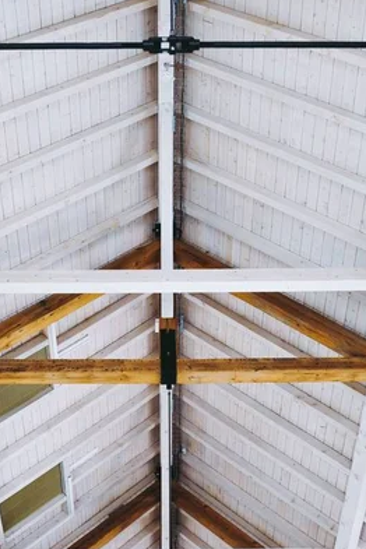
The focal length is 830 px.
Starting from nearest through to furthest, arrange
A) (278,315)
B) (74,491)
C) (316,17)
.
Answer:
(316,17) → (278,315) → (74,491)

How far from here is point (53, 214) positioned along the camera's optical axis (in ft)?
28.2

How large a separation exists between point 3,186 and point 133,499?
5.37 meters

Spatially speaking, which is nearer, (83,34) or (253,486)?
(83,34)

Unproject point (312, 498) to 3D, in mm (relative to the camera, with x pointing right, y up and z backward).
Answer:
(1536, -2654, -10069)

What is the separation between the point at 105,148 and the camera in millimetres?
8698

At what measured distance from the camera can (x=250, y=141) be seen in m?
8.47

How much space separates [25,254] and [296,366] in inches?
118

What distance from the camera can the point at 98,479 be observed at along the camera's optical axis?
35.8ft

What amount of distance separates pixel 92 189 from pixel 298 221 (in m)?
2.18

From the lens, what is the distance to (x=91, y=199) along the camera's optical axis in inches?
349

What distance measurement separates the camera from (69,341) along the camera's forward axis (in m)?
9.57

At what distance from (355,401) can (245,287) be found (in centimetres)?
214

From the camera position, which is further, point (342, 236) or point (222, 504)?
point (222, 504)

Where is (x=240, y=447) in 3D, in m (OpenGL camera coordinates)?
(0.73, -2.19, -10.67)

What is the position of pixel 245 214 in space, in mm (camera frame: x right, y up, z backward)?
(689, 666, -9150)

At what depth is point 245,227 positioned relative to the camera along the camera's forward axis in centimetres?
923

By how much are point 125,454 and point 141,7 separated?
19.4ft

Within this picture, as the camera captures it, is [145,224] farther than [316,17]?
Yes

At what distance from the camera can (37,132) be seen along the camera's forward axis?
8.00 meters

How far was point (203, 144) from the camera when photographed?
9.11 m

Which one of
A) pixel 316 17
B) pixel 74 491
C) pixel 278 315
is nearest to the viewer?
pixel 316 17

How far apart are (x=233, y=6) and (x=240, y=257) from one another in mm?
2848
